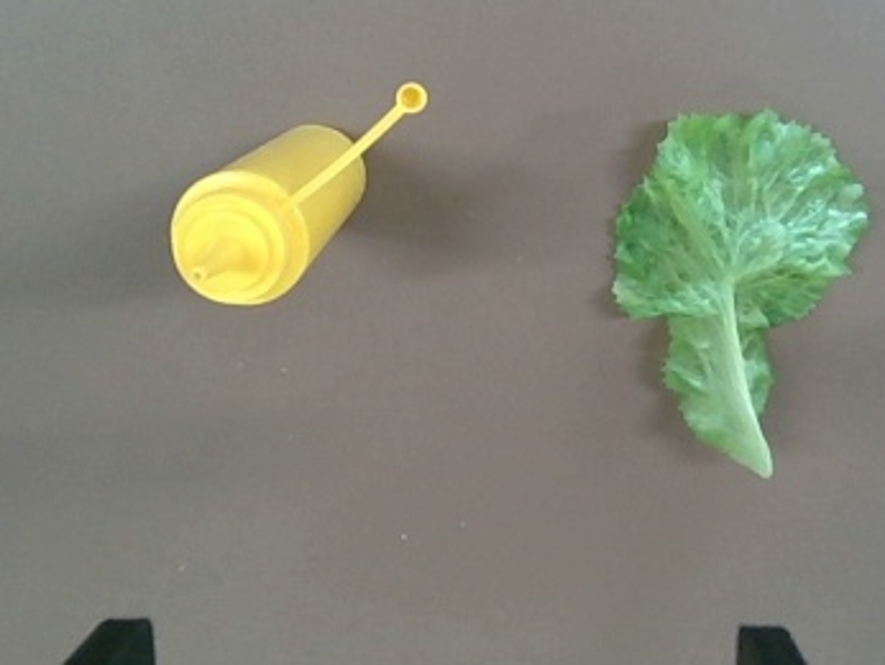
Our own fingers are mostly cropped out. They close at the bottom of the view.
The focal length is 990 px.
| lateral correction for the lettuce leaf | right |
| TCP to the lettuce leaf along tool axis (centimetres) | 30.4 |
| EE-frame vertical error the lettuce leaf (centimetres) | 5.7 up |
